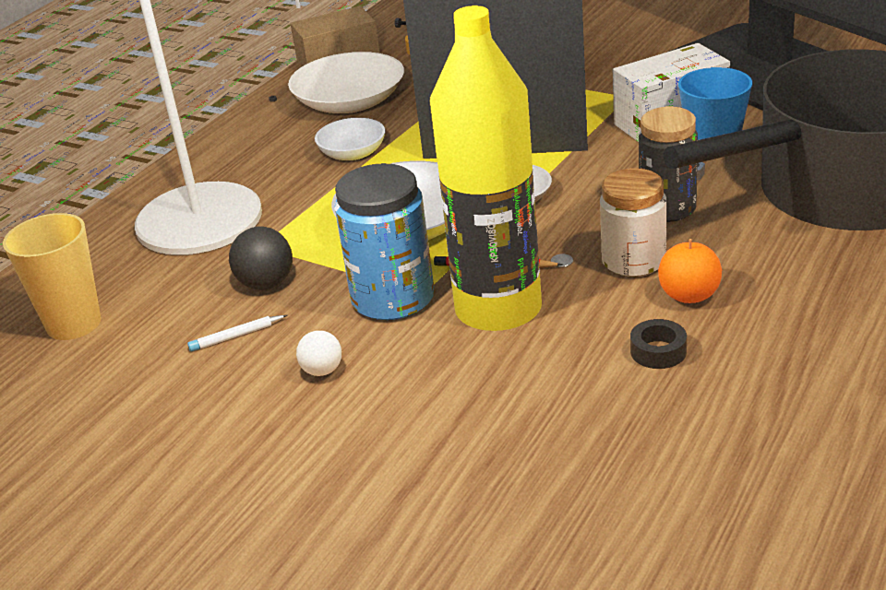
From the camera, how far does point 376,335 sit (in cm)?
123.4

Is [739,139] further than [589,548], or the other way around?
[739,139]

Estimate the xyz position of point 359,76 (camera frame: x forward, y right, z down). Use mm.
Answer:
(1713, -115, -301)

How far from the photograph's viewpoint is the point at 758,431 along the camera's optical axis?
1.06 m

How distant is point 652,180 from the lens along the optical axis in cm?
123.8

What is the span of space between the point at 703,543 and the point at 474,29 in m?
0.47

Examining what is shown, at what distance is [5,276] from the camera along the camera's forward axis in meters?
1.40

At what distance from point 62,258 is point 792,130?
0.74 meters

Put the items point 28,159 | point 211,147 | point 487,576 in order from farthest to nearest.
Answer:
point 28,159, point 211,147, point 487,576

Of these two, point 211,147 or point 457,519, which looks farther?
point 211,147

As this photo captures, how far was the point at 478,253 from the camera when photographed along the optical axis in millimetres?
1170

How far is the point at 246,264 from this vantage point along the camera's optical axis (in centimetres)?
127.9

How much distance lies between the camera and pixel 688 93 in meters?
1.42

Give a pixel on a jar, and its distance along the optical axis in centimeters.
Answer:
(652,147), 130.0 centimeters

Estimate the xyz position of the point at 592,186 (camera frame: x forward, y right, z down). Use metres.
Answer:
(1.427, 0.172, -0.124)

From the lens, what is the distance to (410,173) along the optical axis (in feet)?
3.97

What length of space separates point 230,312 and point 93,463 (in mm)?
237

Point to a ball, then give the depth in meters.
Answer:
[260,257], 1.277 meters

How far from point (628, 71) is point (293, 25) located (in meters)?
0.52
